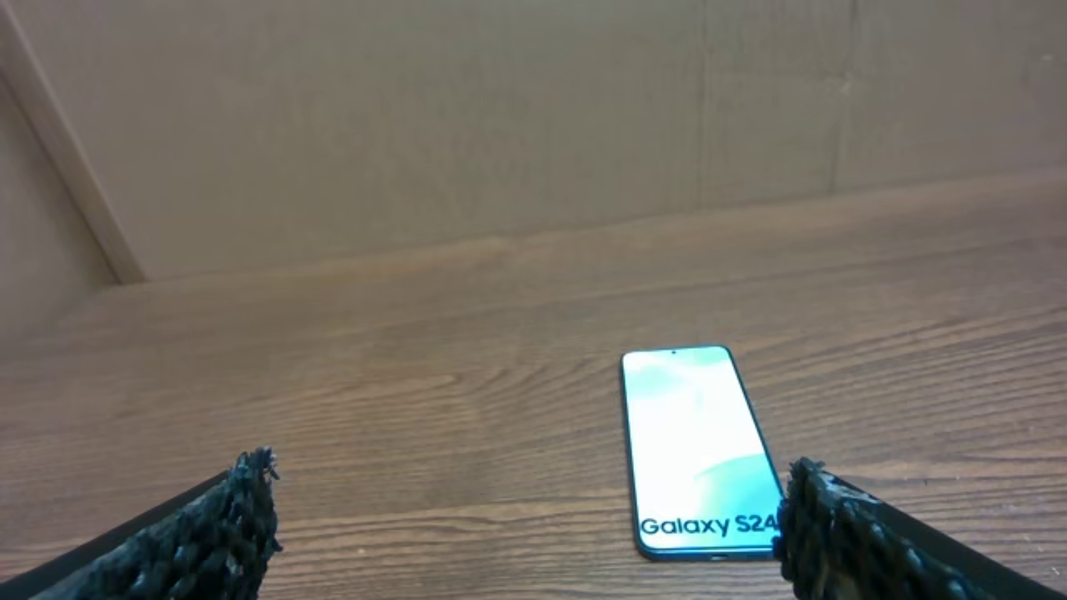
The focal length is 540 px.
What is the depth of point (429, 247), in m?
0.61
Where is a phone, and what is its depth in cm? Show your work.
Position in the image: (706, 485)
Opposite edges: (629, 459), (766, 449)
Size in pixels = sqrt((766 - 629)**2 + (459 - 449)**2) = 137 px
True size ~ 7.4 cm
Depth = focal length * true size / size in pixels = 540 * 7.4 / 137 = 29.2 cm
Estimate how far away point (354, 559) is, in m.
0.28
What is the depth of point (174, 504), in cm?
7.4
